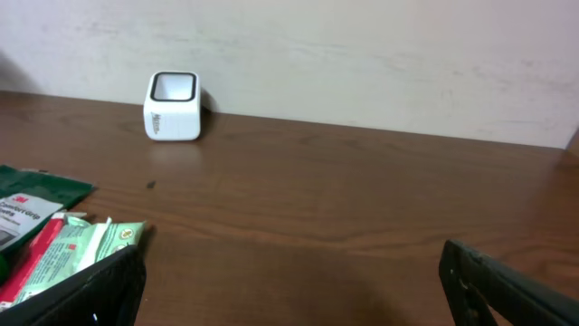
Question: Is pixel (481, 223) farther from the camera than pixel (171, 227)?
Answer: yes

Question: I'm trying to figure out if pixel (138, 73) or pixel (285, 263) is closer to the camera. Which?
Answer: pixel (285, 263)

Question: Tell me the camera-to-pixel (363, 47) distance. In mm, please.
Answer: 536

